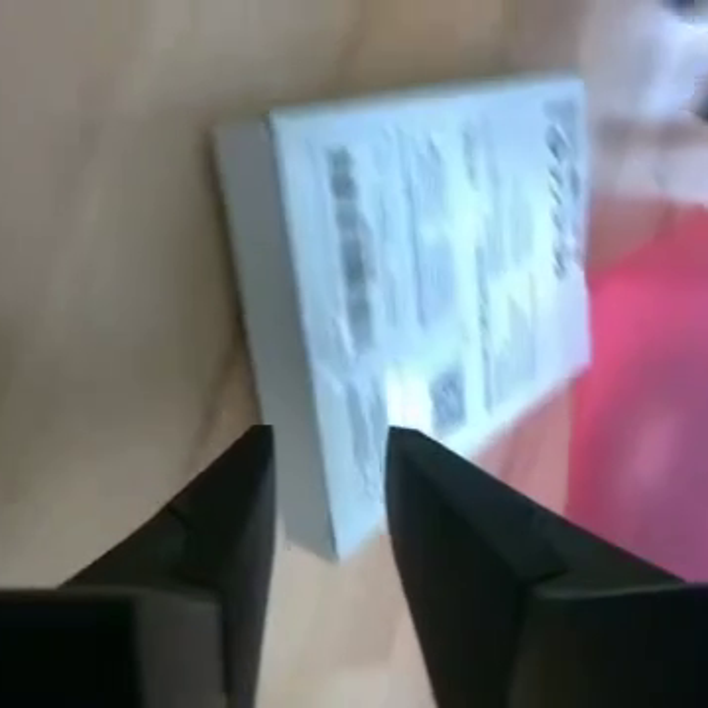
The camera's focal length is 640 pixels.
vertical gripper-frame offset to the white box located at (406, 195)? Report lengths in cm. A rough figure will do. 4 up
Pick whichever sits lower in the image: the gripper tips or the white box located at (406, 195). the gripper tips
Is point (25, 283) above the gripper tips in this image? yes
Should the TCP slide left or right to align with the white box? right
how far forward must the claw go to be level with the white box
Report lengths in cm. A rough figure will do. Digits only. 3
